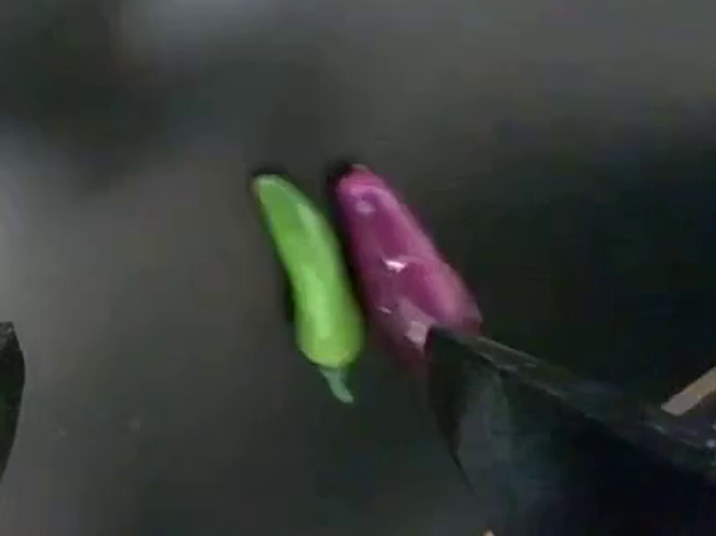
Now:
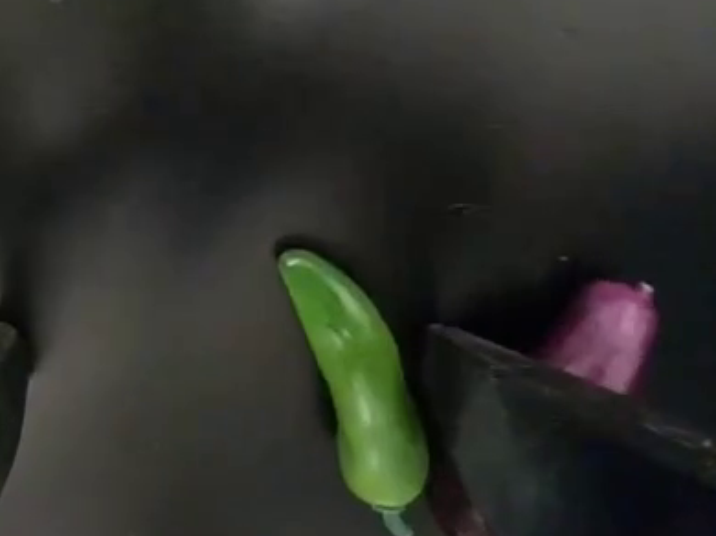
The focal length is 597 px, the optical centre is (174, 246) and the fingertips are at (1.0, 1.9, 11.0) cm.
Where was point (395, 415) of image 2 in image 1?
[336, 295]
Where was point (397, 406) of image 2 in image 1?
[338, 289]
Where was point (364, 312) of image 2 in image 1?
[315, 219]
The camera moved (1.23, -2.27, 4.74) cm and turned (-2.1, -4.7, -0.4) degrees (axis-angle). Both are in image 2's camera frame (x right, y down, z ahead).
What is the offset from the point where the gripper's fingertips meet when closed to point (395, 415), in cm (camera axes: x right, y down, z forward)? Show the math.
Match in image 1: (336, 295)
Lens distortion: small
With the camera's turn undone = (336, 295) rotated by (2.1, 4.7, 0.4) degrees = (389, 275)
Shift in y = 275 - 415 = -140 px
Pixels from centre = 275 - 246 = 29 px
Depth = (focal length · move down - pixels from centre · move ahead) / shift = (597 · (-2.27) - 29 · 4.74) / (-140) = (-1355.19 - 137.46) / (-140) = -1492.65 / (-140) = 10.7 cm
Right of the camera = (x - centre x) · depth / focal length = (395 - 174) · 10.7 / 597 = 4.0 cm
Down from the camera = (y - centre y) · depth / focal length = (415 - 246) · 10.7 / 597 = 3.0 cm
From the fingertips = (right, down, depth) - fingertips = (4.0, 3.0, 10.7) - (1.0, 1.9, 11.0) = (3.0, 1.1, -0.3) cm
Between the fingers? maybe
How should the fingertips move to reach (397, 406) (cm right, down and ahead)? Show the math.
Match in image 1: (338, 289)
Lens distortion: small
With the camera's turn undone = (338, 289) rotated by (2.1, 4.7, 0.4) degrees = (391, 269)
Shift in y = 269 - 406 = -137 px
Pixels from centre = 269 - 246 = 23 px
Depth = (focal length · move down - pixels from centre · move ahead) / shift = (597 · (-2.27) - 23 · 4.74) / (-137) = (-1355.19 - 109.02) / (-137) = -1464.21 / (-137) = 10.7 cm
Right of the camera = (x - centre x) · depth / focal length = (397 - 174) · 10.7 / 597 = 4.0 cm
Down from the camera = (y - centre y) · depth / focal length = (406 - 246) · 10.7 / 597 = 2.9 cm
From the fingertips = (right, down, depth) - fingertips = (4.0, 2.9, 10.7) - (1.0, 1.9, 11.0) = (3.0, 1.0, -0.3) cm
Between the fingers? maybe
